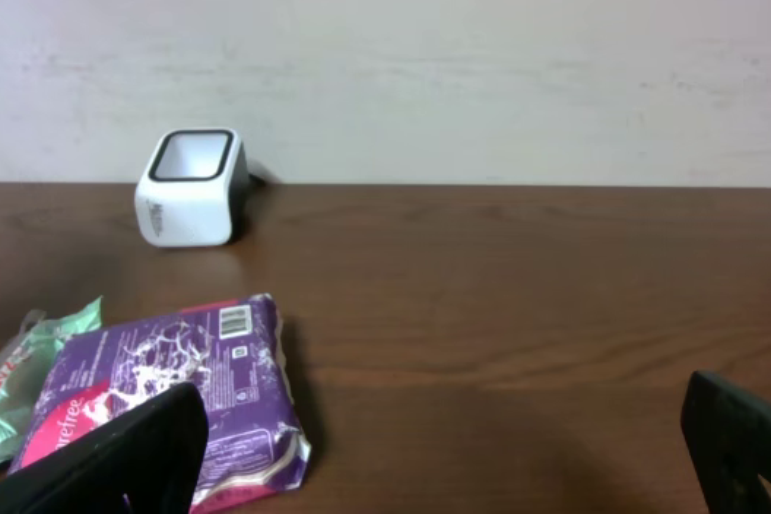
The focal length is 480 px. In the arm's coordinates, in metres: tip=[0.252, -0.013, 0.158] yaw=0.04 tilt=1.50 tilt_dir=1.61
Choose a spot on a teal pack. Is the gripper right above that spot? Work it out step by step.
Teal pack: at (9, 380)
Where the gripper would land: below the image
Offset right in the image ≈ -0.232 m
Offset up in the image ≈ 0.123 m
Image right, in the arm's axes = (cos(yaw), sin(yaw)) = (cos(0.04), sin(0.04)) = (0.999, 0.040)
Image up, in the arm's axes = (-sin(yaw), cos(yaw)) = (-0.040, 0.999)
Move = offset right × image right + offset up × image up = -0.232 × (0.999, 0.040) + 0.123 × (-0.040, 0.999) = (-0.237, 0.114) m
Goal = tip + move = (0.252, -0.013) + (-0.237, 0.114) = (0.015, 0.101) m
Distance to move = √((-0.237)² + 0.114²) = 0.263 m
Lined up (within 0.02 m)? 0.263 ≥ 0.02, so no
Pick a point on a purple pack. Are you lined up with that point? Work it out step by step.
Purple pack: at (211, 345)
Where the gripper would land: below the image
Offset right in the image ≈ -0.126 m
Offset up in the image ≈ 0.140 m
Image right, in the arm's axes = (cos(yaw), sin(yaw)) = (cos(0.04), sin(0.04)) = (0.999, 0.040)
Image up, in the arm's axes = (-sin(yaw), cos(yaw)) = (-0.040, 0.999)
Move = offset right × image right + offset up × image up = -0.126 × (0.999, 0.040) + 0.140 × (-0.040, 0.999) = (-0.131, 0.135) m
Goal = tip + move = (0.252, -0.013) + (-0.131, 0.135) = (0.121, 0.122) m
Distance to move = √((-0.131)² + 0.135²) = 0.188 m
Lined up (within 0.02 m)? 0.188 ≥ 0.02, so no
